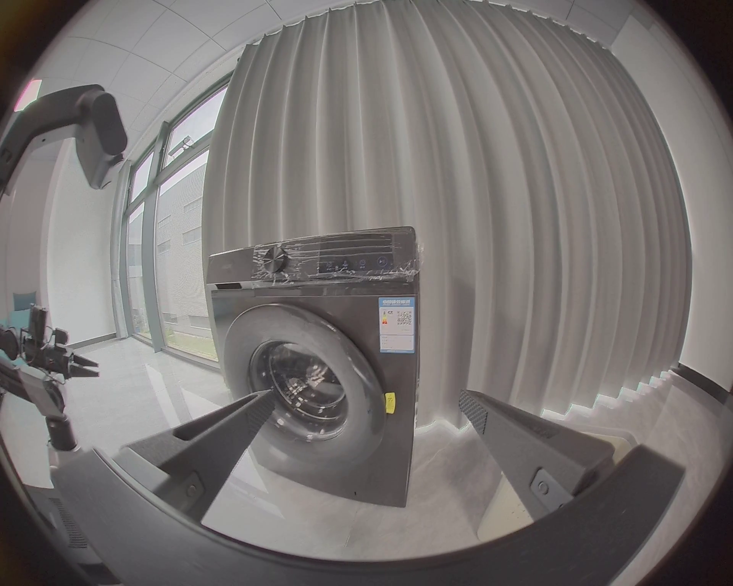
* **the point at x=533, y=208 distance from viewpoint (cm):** 60
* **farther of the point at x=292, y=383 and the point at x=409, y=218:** point at x=409, y=218
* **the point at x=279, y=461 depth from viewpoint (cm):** 54
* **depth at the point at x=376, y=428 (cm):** 41
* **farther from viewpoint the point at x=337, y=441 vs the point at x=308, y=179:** point at x=308, y=179
